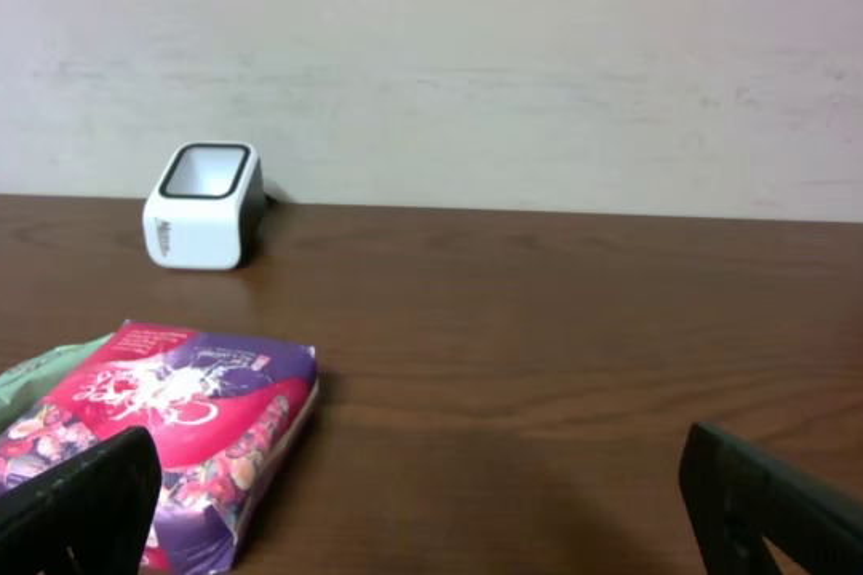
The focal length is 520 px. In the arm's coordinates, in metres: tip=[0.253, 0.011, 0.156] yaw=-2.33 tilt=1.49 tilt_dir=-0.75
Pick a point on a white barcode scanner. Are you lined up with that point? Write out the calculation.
White barcode scanner: at (205, 202)
Spot straight below the gripper: below the image
Gap right in the image: about -0.186 m
Gap up in the image: about 0.362 m
Image right, in the arm's axes = (cos(yaw), sin(yaw)) = (cos(-2.33), sin(-2.33)) = (-0.688, -0.725)
Image up, in the arm's axes = (-sin(yaw), cos(yaw)) = (0.725, -0.688)
Move = gap right * image right + gap up * image up = -0.186 * (-0.688, -0.725) + 0.362 * (0.725, -0.688) = (0.390, -0.114) m
Goal = tip + move = (0.253, 0.011) + (0.390, -0.114) = (0.643, -0.103) m
Distance to move = sqrt(0.390^2 + (-0.114)^2) = 0.406 m
Lined up (within 0.02 m)? 0.406 >= 0.02, so no
